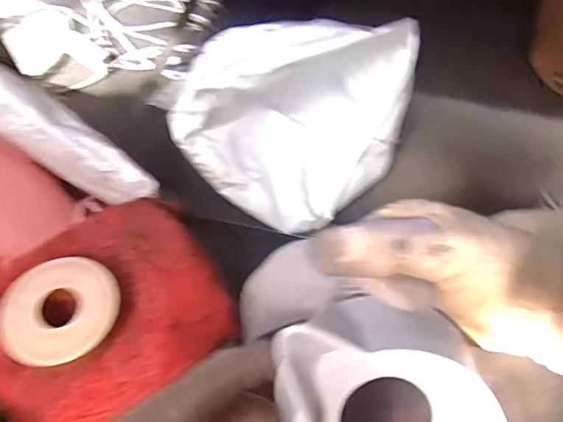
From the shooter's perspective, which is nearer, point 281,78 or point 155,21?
point 281,78

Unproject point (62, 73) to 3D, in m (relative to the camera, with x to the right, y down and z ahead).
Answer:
(-0.549, -0.344, 1.149)

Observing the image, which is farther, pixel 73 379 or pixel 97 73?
pixel 97 73

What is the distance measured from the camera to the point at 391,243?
0.191m

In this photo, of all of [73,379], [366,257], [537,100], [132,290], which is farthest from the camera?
[537,100]

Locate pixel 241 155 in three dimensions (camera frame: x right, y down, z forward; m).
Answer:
(-0.069, -0.095, 0.785)

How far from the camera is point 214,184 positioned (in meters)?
0.726

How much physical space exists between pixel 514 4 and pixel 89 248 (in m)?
1.247

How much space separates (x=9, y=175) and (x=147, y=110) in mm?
370

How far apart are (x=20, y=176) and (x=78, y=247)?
0.187 metres

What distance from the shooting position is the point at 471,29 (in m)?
1.354

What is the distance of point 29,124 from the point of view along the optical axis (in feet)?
1.760

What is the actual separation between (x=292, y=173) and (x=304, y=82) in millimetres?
306

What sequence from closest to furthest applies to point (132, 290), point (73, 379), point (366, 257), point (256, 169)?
point (366, 257)
point (73, 379)
point (132, 290)
point (256, 169)

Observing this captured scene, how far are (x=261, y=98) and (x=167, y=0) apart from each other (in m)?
0.449

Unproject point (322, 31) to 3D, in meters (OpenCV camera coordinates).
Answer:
(0.061, -0.266, 0.680)

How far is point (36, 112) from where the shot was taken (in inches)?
20.45

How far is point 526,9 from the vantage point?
3.928 feet

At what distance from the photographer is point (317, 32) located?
68.8 cm

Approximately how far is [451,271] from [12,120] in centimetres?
53.7

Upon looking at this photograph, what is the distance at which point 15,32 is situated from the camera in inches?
44.94

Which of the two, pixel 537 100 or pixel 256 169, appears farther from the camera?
pixel 537 100

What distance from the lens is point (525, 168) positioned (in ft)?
3.282
